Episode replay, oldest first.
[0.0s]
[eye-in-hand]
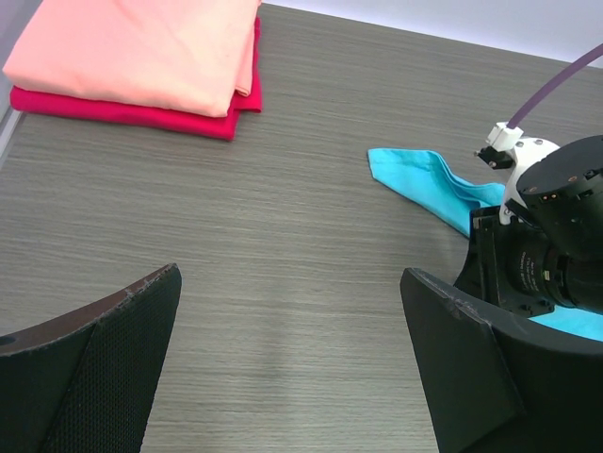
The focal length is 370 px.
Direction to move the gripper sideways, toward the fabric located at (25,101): left.
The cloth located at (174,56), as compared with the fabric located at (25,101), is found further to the right in the image.
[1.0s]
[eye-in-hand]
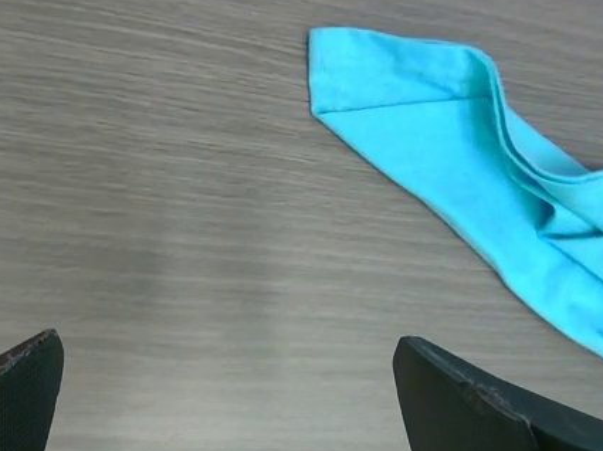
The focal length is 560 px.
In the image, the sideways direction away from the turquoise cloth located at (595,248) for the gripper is left.
